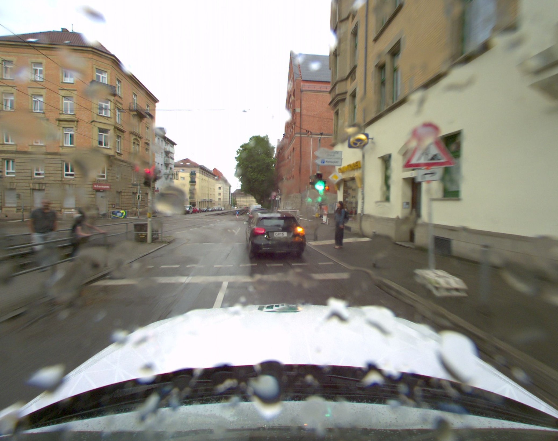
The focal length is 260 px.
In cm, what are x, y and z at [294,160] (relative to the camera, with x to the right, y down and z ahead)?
(236, -944, 4063)

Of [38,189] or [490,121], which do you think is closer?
[490,121]

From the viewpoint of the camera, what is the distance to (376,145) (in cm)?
1099

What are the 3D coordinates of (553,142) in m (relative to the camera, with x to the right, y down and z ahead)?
(4.77, -1.35, 4.53)

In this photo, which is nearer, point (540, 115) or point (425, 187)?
point (540, 115)

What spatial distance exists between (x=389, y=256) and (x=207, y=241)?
25.6 ft

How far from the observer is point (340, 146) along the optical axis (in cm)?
1540

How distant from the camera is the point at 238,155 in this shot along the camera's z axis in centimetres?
7266

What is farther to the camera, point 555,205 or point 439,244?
point 439,244

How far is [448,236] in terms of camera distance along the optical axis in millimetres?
6950

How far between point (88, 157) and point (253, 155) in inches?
1441

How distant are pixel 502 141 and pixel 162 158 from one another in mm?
62609

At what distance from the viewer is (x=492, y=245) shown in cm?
565

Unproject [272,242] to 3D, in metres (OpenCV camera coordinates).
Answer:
(-0.21, 0.62, 7.68)

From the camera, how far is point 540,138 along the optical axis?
4721 millimetres

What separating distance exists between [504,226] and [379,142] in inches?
247

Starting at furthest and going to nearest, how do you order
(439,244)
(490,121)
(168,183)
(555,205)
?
(168,183)
(439,244)
(490,121)
(555,205)

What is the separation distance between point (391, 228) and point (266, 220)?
501 centimetres

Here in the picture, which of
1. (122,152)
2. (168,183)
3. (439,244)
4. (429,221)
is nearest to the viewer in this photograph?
(439,244)

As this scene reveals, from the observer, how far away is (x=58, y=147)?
29.1 metres

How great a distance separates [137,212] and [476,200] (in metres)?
36.3

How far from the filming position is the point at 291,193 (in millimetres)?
42174

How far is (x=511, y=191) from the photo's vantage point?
17.4 feet
